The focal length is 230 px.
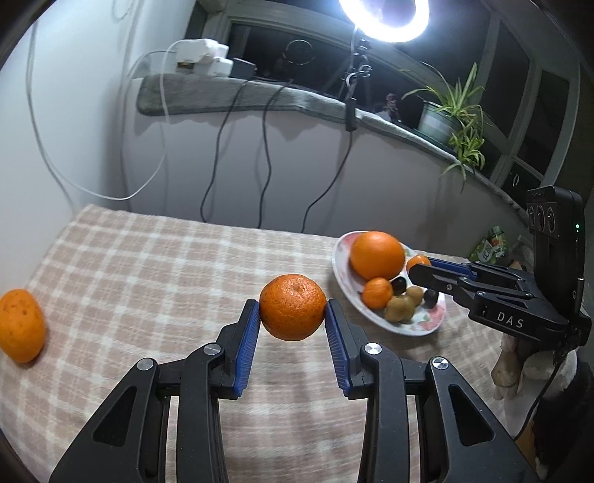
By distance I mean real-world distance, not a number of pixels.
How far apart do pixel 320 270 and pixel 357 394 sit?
234 mm

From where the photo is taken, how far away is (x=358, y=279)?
28.9 cm

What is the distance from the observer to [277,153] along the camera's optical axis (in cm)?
43.0

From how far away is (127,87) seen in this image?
10.51 inches

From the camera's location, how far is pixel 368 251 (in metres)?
0.262

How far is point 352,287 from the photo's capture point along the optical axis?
0.269 m

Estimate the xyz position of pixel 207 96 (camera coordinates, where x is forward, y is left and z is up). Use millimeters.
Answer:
(323, 153, 270)

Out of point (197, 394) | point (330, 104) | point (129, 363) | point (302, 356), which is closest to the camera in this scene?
point (197, 394)

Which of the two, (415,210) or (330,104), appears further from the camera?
(415,210)

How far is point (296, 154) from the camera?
1.427 ft

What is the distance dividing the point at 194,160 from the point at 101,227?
240 millimetres

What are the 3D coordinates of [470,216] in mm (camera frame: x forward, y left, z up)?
(606, -613, 105)

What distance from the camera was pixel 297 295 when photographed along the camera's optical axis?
0.377 feet

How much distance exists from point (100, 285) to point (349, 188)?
49.9 cm

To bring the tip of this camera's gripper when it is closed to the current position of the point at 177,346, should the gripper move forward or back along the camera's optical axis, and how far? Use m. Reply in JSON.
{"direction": "forward", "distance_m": 0.040}

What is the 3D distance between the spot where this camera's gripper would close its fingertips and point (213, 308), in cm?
11.6

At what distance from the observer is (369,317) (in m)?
0.213

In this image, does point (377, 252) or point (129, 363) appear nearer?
point (129, 363)

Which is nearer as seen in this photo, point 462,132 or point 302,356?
point 302,356

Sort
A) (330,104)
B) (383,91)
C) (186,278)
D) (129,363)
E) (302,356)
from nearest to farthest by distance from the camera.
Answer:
(129,363), (302,356), (186,278), (330,104), (383,91)

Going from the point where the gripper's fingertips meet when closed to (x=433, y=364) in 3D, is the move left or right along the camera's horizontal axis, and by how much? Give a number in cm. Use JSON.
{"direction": "right", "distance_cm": 5.0}

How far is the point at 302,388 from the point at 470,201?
0.737 meters

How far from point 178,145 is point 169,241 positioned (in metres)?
0.242

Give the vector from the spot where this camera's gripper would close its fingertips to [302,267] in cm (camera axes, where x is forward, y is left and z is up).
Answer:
(15.9, -1.2, 0.9)

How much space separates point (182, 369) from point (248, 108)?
0.415 m

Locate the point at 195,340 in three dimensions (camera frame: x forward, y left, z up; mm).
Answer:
(181, 88, -85)

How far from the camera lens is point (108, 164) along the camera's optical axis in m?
0.319
